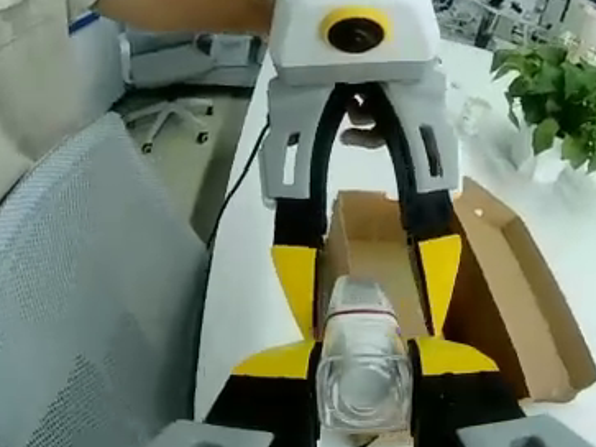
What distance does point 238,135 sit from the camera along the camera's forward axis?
2093mm

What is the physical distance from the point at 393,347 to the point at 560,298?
421 mm

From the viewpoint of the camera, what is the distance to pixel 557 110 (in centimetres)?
49.5

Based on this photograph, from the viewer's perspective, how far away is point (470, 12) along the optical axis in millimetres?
4731

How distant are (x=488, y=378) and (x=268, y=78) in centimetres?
92.4

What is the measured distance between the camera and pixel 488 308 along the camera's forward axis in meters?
0.326

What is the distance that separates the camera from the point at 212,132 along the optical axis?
2.088m

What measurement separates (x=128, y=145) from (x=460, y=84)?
1.087 metres

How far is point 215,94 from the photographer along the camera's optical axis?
96.06 inches

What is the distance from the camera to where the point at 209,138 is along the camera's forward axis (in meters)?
2.032

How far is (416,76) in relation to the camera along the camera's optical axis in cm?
15.0

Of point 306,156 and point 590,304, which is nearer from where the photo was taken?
point 306,156

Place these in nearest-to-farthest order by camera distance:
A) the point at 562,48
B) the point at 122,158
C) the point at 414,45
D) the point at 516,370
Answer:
the point at 414,45
the point at 516,370
the point at 122,158
the point at 562,48

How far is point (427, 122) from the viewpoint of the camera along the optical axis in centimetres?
15.5

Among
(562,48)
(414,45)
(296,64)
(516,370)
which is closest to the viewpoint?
(414,45)

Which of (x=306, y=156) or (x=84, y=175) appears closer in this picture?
(x=306, y=156)

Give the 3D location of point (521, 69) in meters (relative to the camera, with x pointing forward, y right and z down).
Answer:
(0.549, 0.450, -0.314)

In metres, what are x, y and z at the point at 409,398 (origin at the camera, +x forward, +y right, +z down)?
(0.086, 0.029, 0.051)

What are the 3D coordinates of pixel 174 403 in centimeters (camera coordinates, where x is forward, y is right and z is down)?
(33.2, -14.4, 19.9)

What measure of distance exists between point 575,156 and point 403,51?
61.9cm

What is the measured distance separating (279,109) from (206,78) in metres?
2.392

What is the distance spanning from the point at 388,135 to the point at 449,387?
0.129m

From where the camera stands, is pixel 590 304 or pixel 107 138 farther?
pixel 590 304
